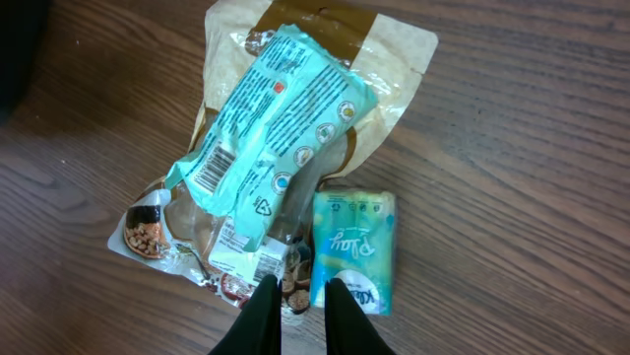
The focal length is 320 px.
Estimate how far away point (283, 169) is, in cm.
17.5
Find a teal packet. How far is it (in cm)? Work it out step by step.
Location: (298, 100)
Edges: (210, 213), (333, 58)
Size in the image = √((333 - 210)² + (213 - 58)²) = 198 px
True size ≈ 11.8 cm
Depth = focal length × true size / size in the image = 320 × 11.8 / 198 = 19.1 cm
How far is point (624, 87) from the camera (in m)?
0.18
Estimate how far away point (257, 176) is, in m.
0.17
